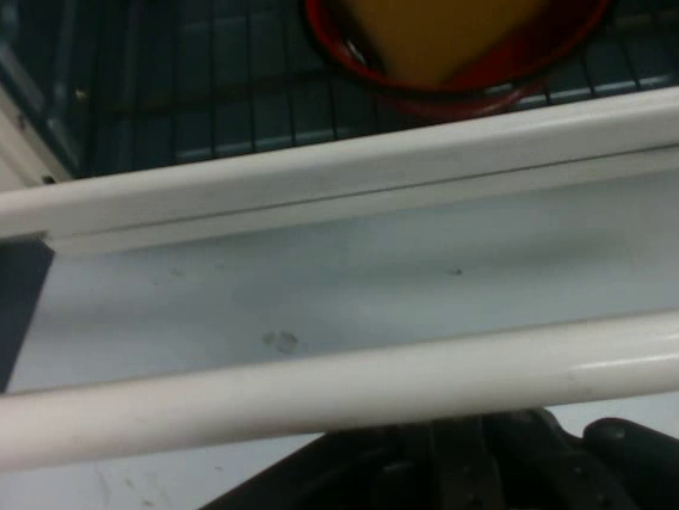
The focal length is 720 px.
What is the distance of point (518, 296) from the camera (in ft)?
1.284

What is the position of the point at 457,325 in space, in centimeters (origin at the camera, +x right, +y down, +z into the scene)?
(6.4, 3.8, 38.9)

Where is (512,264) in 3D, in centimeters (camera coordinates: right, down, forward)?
(9.6, 0.5, 39.9)

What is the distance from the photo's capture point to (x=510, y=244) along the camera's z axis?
40.4 cm

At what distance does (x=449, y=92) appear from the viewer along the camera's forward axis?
0.355 m

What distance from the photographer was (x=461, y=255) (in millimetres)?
405

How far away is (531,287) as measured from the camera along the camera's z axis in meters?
0.392

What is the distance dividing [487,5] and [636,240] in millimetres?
156

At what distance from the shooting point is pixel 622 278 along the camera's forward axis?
38.8 cm

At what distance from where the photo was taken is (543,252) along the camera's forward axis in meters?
0.400

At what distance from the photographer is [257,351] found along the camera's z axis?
15.48 inches

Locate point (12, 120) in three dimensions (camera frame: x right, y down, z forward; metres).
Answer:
(-0.163, -0.067, 0.363)

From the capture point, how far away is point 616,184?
0.413 metres
